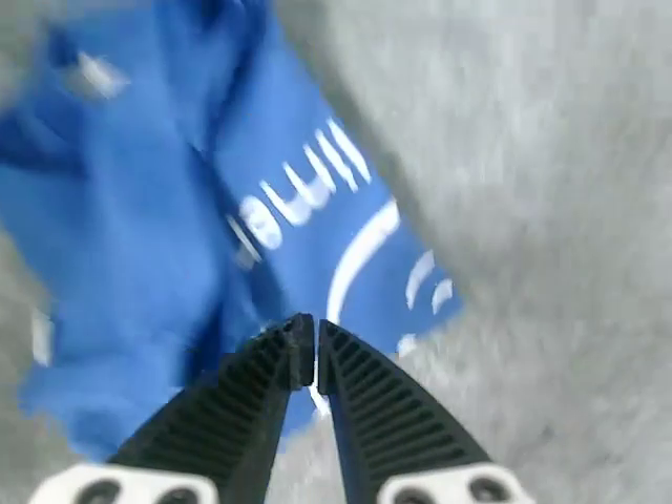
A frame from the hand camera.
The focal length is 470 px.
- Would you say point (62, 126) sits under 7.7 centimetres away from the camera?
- No.
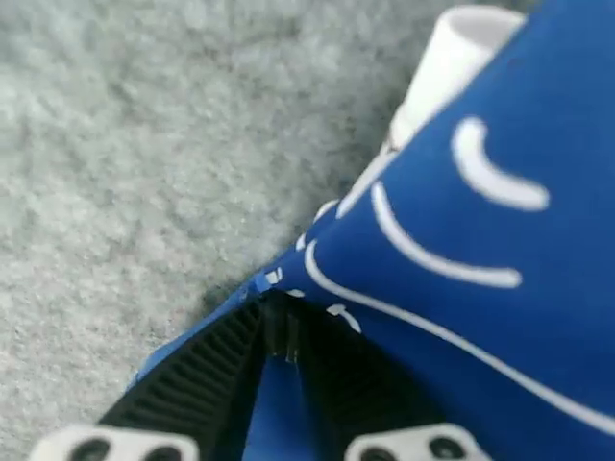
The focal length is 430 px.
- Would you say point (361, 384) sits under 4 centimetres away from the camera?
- No.
